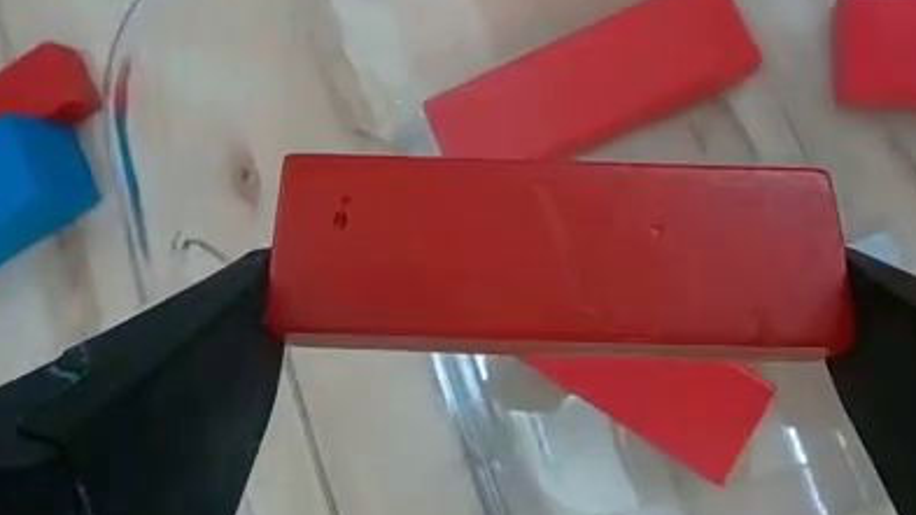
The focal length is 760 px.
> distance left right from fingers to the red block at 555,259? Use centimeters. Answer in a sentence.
Compared with the fingertips, the red block at 555,259 sits off to the side by 0.3 cm left.
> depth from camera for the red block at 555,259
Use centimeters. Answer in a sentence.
The photo places the red block at 555,259 at a depth of 9.5 cm.
